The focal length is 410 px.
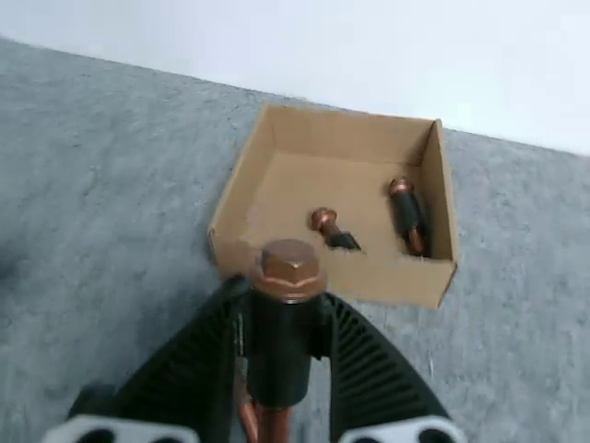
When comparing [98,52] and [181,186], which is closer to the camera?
[181,186]

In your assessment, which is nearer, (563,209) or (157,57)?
(563,209)

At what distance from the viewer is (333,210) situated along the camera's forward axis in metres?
0.32

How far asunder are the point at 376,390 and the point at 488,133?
0.39 metres

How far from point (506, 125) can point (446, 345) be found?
252 mm

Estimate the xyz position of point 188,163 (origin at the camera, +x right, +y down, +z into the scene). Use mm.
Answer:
(-107, -53, 381)

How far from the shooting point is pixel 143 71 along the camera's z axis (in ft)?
1.65

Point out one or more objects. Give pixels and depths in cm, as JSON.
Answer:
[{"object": "cardboard box", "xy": [266, 149], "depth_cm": 36.2}, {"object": "black sleeve", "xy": [282, 341], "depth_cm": 11.4}]

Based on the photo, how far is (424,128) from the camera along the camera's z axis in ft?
1.15

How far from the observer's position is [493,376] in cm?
24.7

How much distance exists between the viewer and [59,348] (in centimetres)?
25.6

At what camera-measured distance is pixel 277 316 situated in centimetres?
11.1

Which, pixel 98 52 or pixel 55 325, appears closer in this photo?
pixel 55 325

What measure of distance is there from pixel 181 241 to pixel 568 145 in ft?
1.20

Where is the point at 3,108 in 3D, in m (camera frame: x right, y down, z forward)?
(-0.322, -0.121, 0.442)

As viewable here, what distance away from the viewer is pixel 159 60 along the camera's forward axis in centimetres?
50.0

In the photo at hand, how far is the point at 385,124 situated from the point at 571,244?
0.17 m

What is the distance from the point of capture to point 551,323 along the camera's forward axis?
0.892 ft
